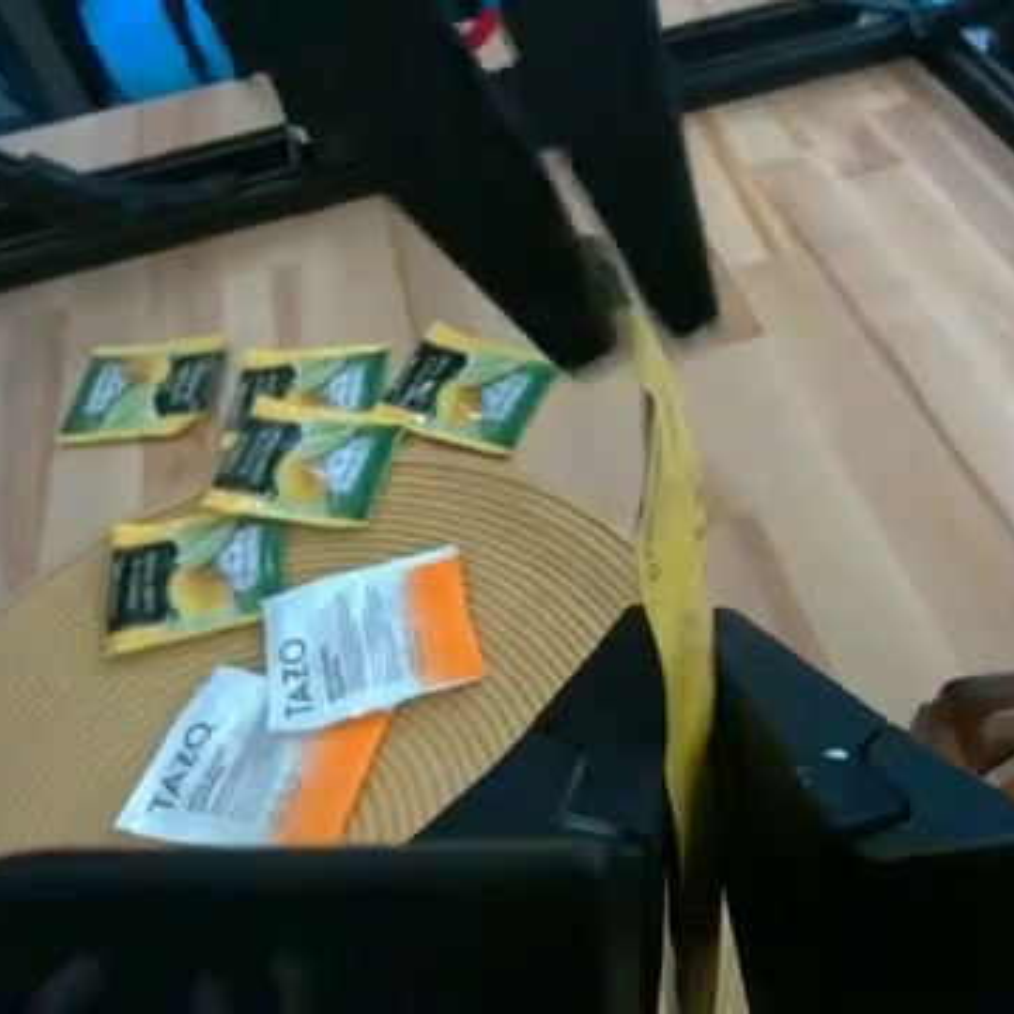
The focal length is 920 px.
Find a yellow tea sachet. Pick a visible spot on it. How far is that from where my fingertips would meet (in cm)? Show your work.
Where the fingertips would meet: pixel (699, 657), depth ≈ 10.9 cm
Yellow tea sachet: pixel (145, 395), depth ≈ 45.9 cm
Ahead = object depth − fingertip depth = 45.9 − 10.9 = 35.0 cm
Right of the fingertips ≈ -24.5 cm
Down from the fingertips ≈ -7.1 cm
Distance = √(ahead² + right² + down²) = √(35.0² + (-24.5)² + (-7.1)²) = 43.3 cm
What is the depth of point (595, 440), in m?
0.415
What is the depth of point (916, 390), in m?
0.415
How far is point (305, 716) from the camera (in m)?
0.335
